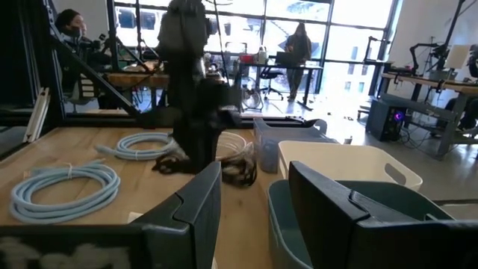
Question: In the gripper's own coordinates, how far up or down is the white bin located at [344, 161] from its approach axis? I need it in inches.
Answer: down 6.2

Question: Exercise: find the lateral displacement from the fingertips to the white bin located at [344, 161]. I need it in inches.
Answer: right 7.6

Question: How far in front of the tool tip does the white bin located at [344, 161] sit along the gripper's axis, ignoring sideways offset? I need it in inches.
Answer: 12.5

